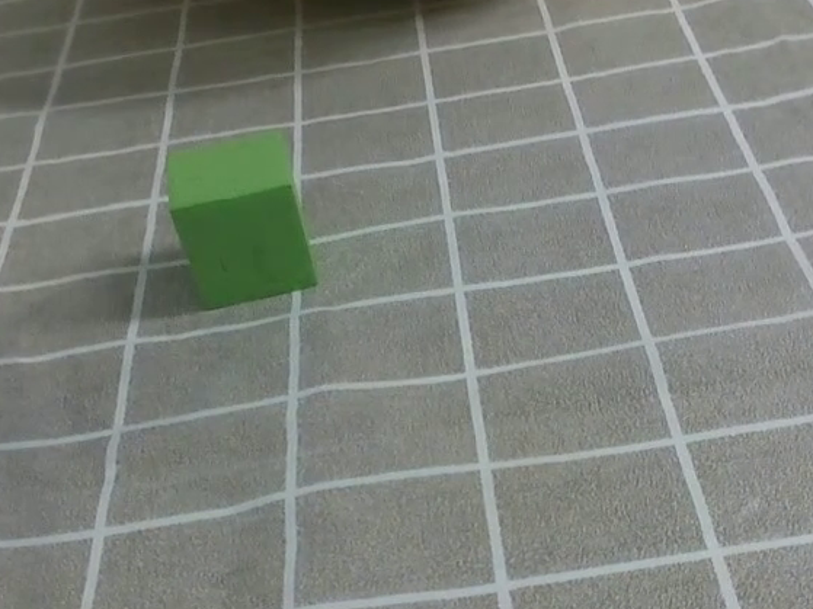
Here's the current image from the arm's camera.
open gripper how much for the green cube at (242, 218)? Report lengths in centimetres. 3.5 cm.
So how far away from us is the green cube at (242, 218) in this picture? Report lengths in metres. 0.373 m.
